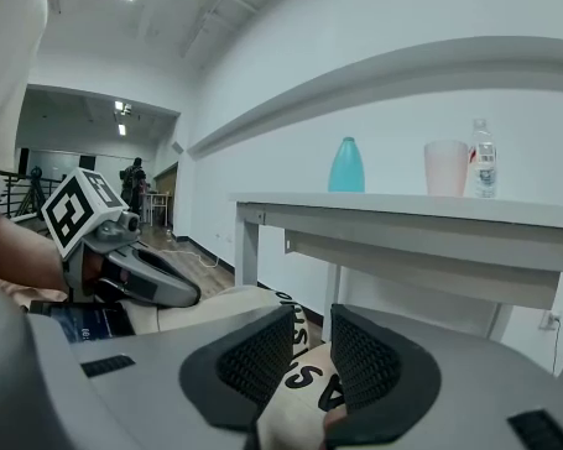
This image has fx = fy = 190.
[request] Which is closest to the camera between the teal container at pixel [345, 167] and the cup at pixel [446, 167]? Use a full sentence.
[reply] In the depth comparison of the teal container at pixel [345, 167] and the cup at pixel [446, 167], the closer one is the cup.
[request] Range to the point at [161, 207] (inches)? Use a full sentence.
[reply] Along the camera's viewing axis, the point at [161, 207] is 167.1 inches out.
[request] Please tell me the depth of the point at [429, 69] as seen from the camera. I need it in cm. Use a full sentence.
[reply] The distance from the camera to the point at [429, 69] is 55.3 centimetres.
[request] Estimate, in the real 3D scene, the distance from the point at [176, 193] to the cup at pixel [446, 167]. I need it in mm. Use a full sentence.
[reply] The segment joining the point at [176, 193] and the cup at pixel [446, 167] has a length of 3555 millimetres.
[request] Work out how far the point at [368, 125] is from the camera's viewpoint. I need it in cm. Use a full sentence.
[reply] The z-distance from the camera to the point at [368, 125] is 83.4 centimetres.
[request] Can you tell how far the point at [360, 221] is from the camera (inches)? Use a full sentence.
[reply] The point at [360, 221] appears at a camera distance of 10.3 inches.
